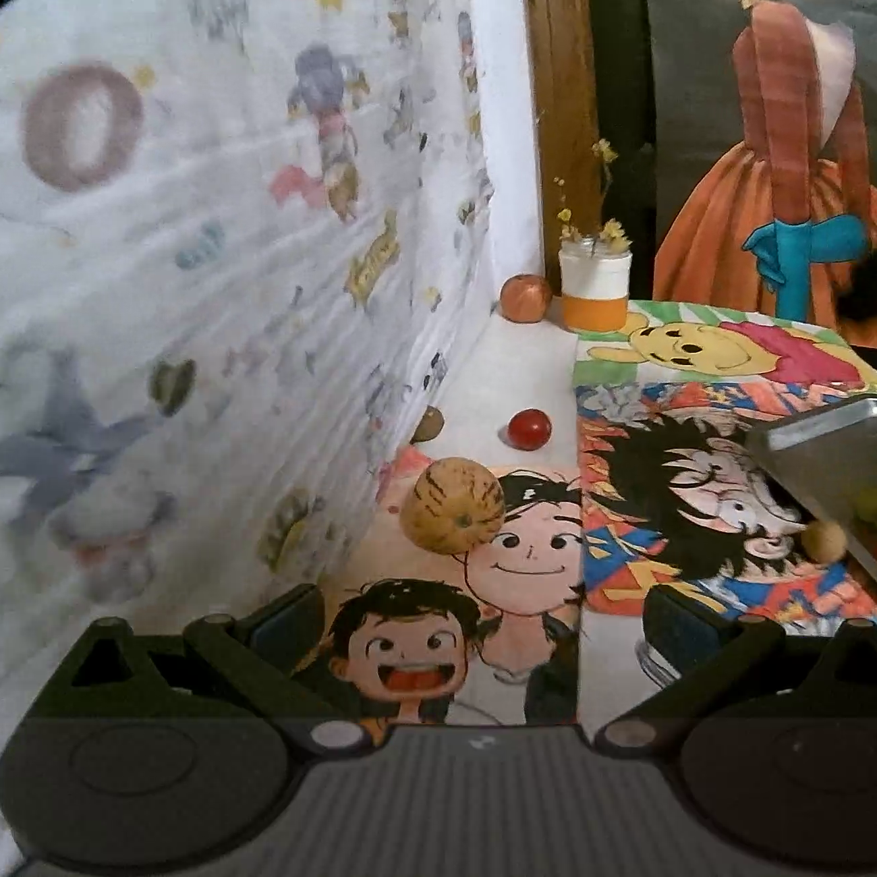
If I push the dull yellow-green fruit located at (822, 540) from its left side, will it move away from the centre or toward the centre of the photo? Away from the centre.
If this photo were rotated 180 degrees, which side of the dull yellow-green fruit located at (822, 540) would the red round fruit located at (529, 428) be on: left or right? Right.
